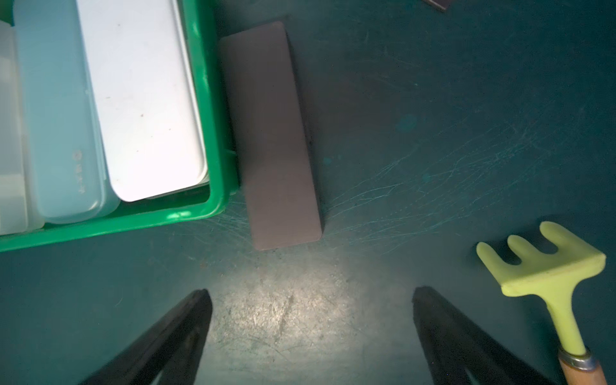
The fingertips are 5.0 in off the table.
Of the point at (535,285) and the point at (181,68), the point at (535,285) is lower.
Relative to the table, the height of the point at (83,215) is 1.9 in.
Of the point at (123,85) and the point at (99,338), the point at (99,338) is lower.
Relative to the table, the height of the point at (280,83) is 1.0 in.
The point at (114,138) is 2.2 in above the table.
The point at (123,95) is 2.2 in above the table.
